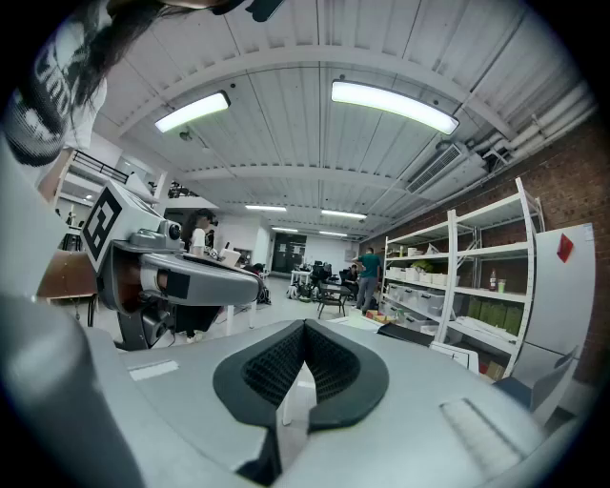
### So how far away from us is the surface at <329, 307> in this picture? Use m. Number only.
3.58

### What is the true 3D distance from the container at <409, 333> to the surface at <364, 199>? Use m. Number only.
3.58

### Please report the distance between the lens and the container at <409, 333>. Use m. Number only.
0.54

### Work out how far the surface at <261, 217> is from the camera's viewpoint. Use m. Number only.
5.63

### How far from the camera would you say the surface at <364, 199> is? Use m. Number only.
3.53

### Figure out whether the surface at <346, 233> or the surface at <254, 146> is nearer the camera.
surface at <254, 146>

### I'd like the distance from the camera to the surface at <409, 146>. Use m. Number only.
1.56

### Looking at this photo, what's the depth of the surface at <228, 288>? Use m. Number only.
0.12

